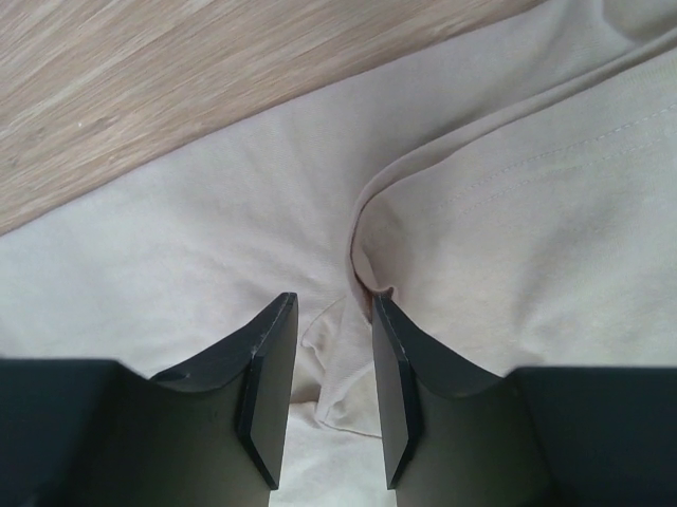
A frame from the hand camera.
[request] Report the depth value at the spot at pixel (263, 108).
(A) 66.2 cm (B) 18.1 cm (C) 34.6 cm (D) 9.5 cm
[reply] (B)
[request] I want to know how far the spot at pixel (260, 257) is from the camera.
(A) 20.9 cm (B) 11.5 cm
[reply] (A)
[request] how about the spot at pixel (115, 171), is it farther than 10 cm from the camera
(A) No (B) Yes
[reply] (B)
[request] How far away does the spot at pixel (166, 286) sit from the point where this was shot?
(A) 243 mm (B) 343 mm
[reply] (A)
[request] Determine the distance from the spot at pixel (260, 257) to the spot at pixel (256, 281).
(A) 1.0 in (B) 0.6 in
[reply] (B)
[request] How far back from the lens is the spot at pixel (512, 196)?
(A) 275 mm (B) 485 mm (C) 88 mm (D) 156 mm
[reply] (D)
